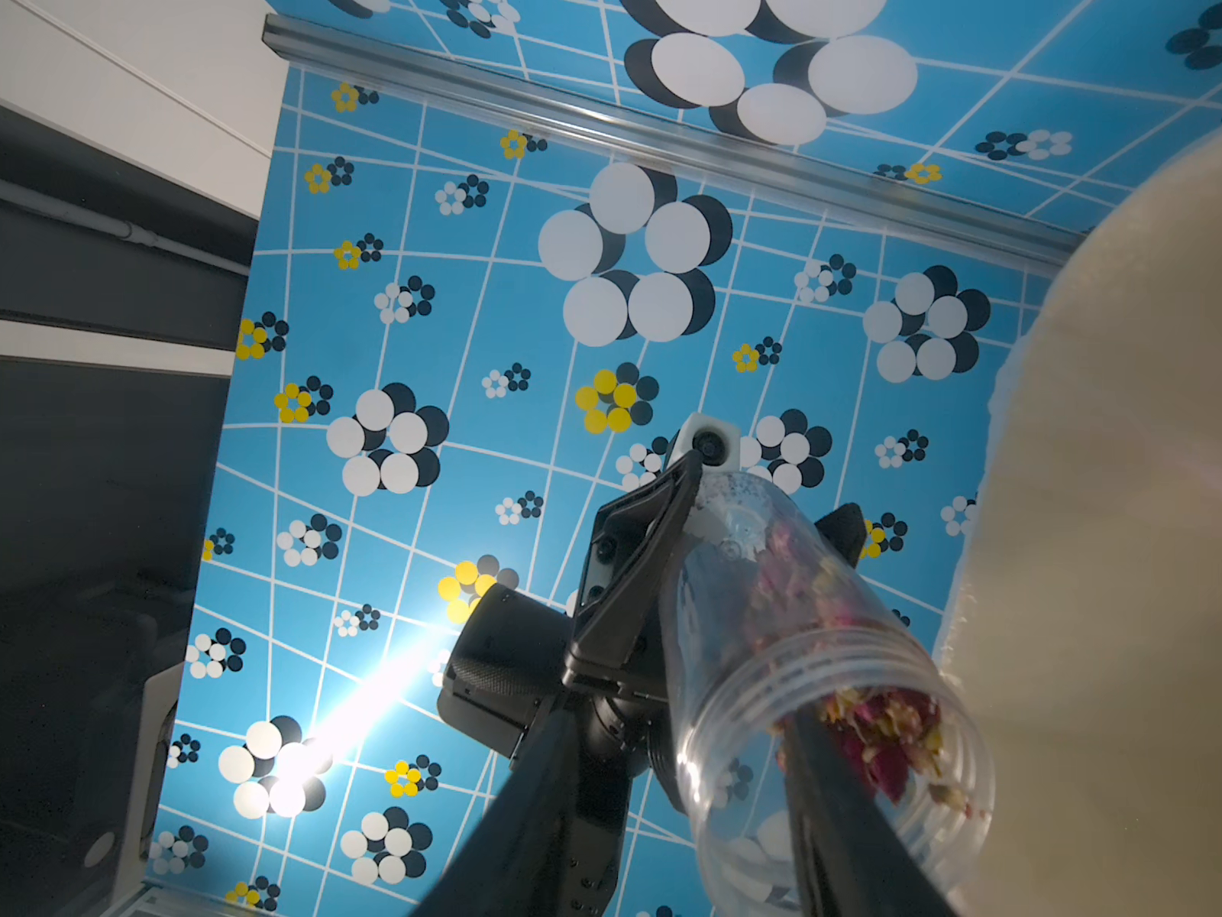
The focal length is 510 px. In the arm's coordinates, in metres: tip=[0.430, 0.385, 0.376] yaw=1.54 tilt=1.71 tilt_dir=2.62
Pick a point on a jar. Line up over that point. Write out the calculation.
Jar: pixel (794, 636)
Where the gripper would land: (933, 829)
Error right in the picture ≈ 0.022 m, ignoring height (the point only appears left of the landing spot because of the viewpoint)
Error up in the picture ≈ 0.013 m
Picture right, in the arm's axes = (cos(yaw), sin(yaw)) = (cos(1.54), sin(1.54)) = (0.031, 1.000)
Picture up, in the arm's axes = (-sin(yaw), cos(yaw)) = (-1.000, 0.031)
Move = error right * picture right + error up * picture up = 0.022 * (0.031, 1.000) + 0.013 * (-1.000, 0.031) = (-0.012, 0.022) m
Target = tip + move = (0.430, 0.385) + (-0.012, 0.022) = (0.418, 0.407) m
Length of the move = sqrt((-0.012)^2 + 0.022^2) = 0.025 m
Lined up before moving (within 0.02 m)? 0.025 >= 0.02, so no
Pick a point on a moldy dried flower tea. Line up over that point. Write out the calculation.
Moldy dried flower tea: pixel (880, 731)
Where the gripper would land: (933, 829)
Error right in the picture ≈ 0.013 m, ignoring height (the point only appears left of the landing spot because of the viewpoint)
Error up in the picture ≈ 0.000 m
Picture right, in the arm's axes = (cos(yaw), sin(yaw)) = (cos(1.54), sin(1.54)) = (0.031, 1.000)
Picture up, in the arm's axes = (-sin(yaw), cos(yaw)) = (-1.000, 0.031)
Move = error right * picture right + error up * picture up = 0.013 * (0.031, 1.000) + 0.000 * (-1.000, 0.031) = (0.000, 0.013) m
Target = tip + move = (0.430, 0.385) + (0.000, 0.013) = (0.430, 0.398) m
Length of the move = sqrt(0.000^2 + 0.013^2) = 0.013 m
Lined up before moving (within 0.02 m)? 0.013 < 0.02, so yes
